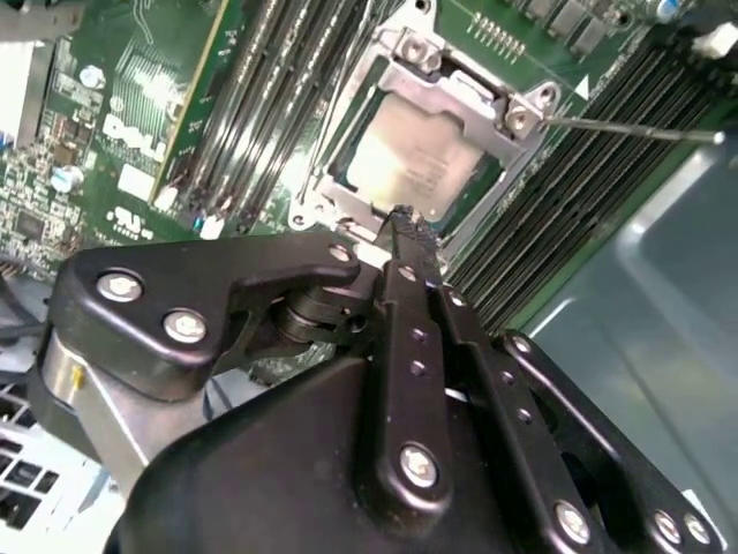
Find the distance between the cpu cover located at (460,87) and the camera. The camera is 0.156 m from the cpu cover located at (460,87).
please estimate depth for the surface at (368,309) Roughly 0.112 m.
For the log: distance between the surface at (182,140) and the cpu cover located at (460,87)? 0.097 m or so.
Between the surface at (300,203) and the surface at (339,248), how far is it? Best guess: 0.077 m.
Which is the far one, the surface at (182,140) or the surface at (300,203)? the surface at (300,203)
Need to know how much deeper the surface at (616,365) is than the surface at (233,344). Close to 0.071 m.
